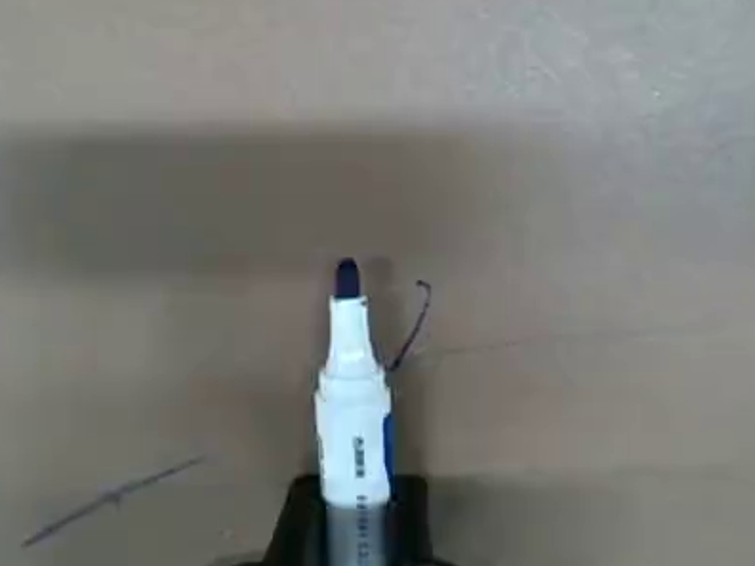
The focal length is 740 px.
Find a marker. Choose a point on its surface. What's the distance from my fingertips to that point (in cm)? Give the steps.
Where the fingertips would meet: at (364, 511), depth ≈ 15.6 cm
Marker: at (353, 393), depth ≈ 13.8 cm
Ahead = object depth - fingertip depth = 13.8 - 15.6 = -1.8 cm
Right of the fingertips ≈ -0.1 cm
Down from the fingertips ≈ -2.8 cm
Total distance = sqrt(ahead^2 + right^2 + down^2) = sqrt((-1.8)^2 + (-0.1)^2 + (-2.8)^2) = 3.3 cm
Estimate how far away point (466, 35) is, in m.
0.14
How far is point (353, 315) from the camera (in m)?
0.14
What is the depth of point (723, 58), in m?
0.14
